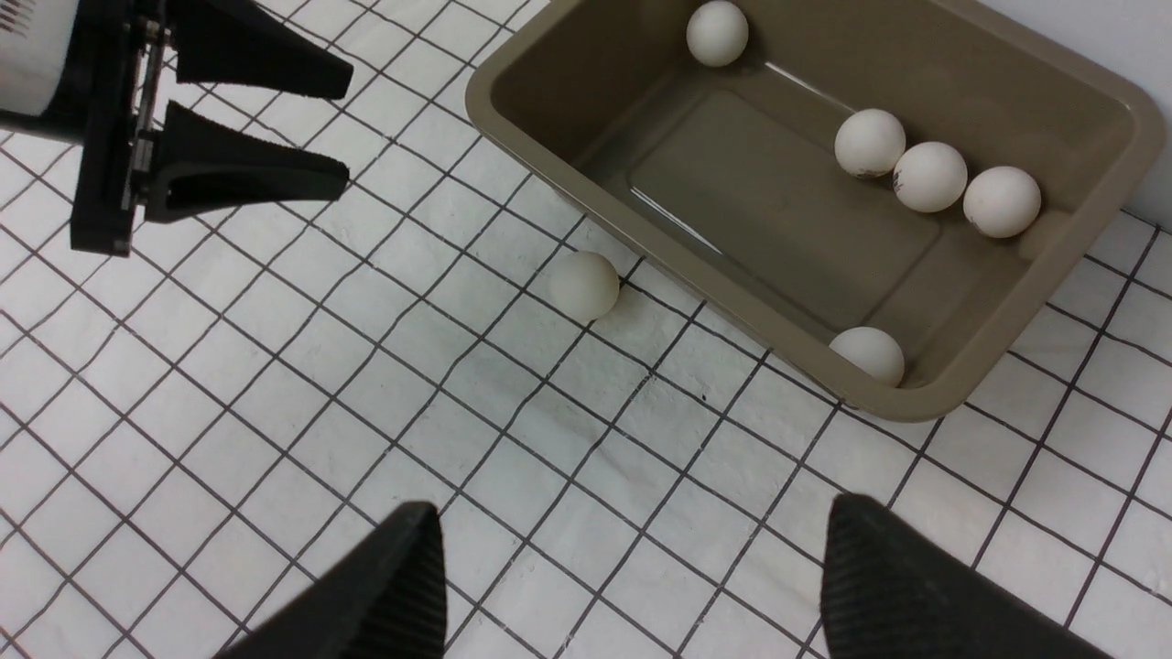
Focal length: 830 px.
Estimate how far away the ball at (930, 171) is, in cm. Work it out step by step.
Actual size ≈ 4.0 cm
Edges: (930, 142), (930, 212)
Apparent size = 212 - 142 = 70 px
Depth = focal length × actual size / apparent size = 830 × 4.0 / 70 = 47.4 cm
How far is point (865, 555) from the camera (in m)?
0.101
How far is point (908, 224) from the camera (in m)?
0.500
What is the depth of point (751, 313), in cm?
38.5
